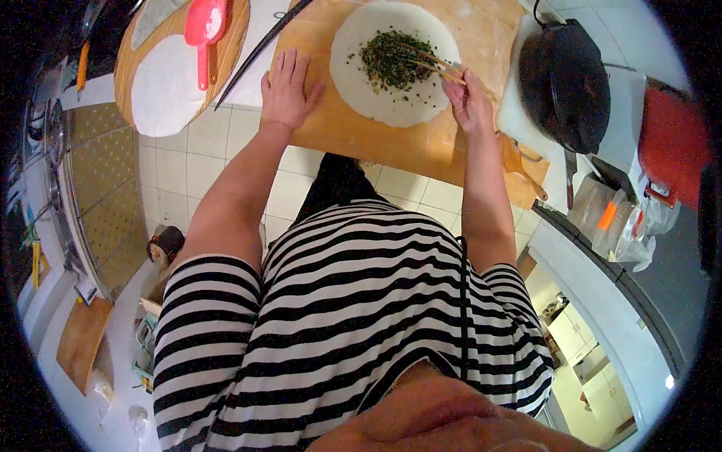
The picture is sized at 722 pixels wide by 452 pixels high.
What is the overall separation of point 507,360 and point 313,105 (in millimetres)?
469

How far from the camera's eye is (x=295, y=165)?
113.0 cm

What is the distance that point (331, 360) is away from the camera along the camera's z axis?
0.134m

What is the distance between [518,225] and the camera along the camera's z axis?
1.534 meters

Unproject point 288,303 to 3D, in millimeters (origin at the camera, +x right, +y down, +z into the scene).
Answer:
(-56, 63, 161)

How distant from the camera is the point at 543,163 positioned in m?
0.482

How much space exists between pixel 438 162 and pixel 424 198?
3.141 feet

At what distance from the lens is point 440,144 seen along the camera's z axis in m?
0.457

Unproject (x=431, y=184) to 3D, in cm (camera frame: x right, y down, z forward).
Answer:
(42.6, -21.3, 136.5)

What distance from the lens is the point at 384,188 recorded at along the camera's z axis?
129.7 centimetres

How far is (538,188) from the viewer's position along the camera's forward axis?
1.735 feet

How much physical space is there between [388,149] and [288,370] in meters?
0.426

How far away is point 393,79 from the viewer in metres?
0.376

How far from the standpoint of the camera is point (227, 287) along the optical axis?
165 mm

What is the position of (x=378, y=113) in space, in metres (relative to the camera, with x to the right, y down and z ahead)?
(0.031, -0.206, 0.418)
